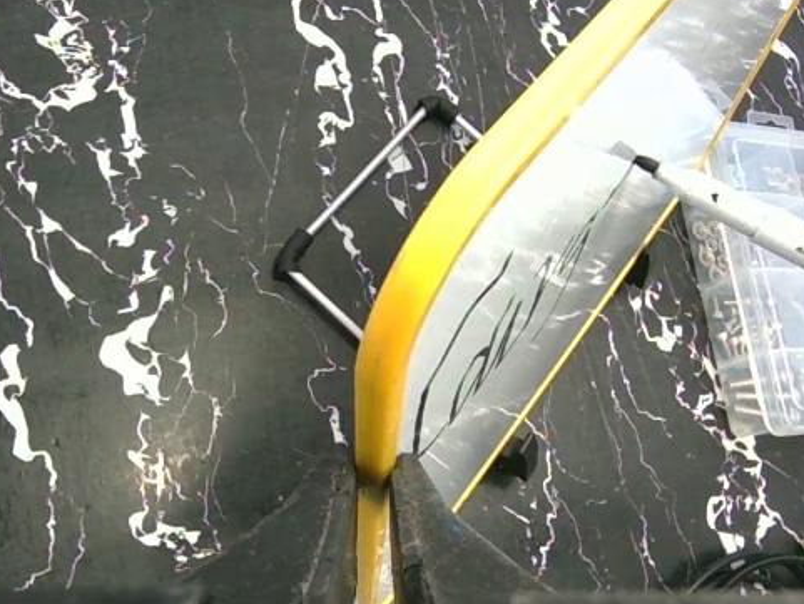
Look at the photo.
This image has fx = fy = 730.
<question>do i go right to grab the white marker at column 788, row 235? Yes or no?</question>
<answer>Yes.</answer>
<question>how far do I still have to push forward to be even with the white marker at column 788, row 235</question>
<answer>2.4 in.</answer>
